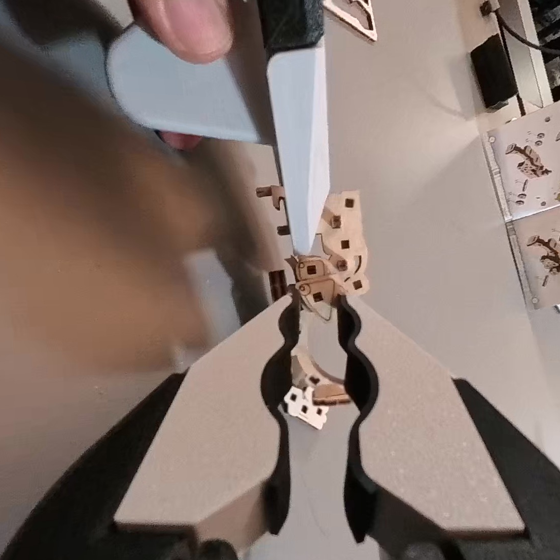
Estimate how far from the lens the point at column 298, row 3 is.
0.106 m
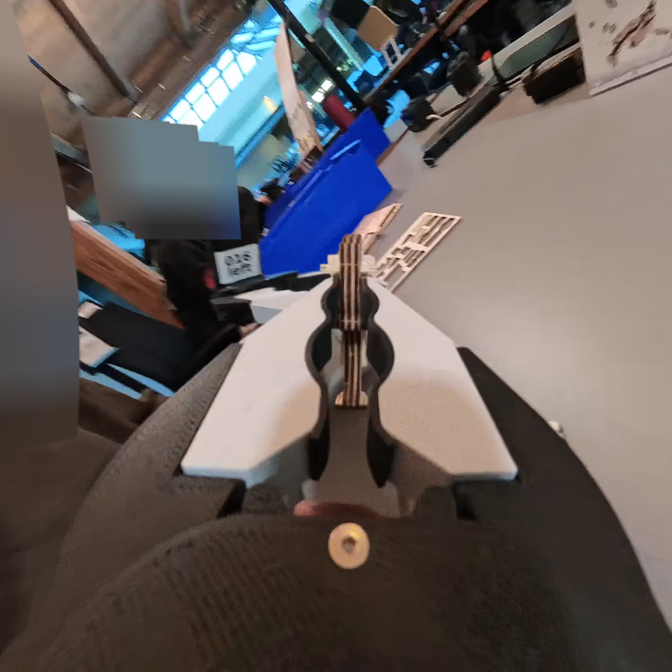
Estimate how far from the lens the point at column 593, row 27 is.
0.264 m
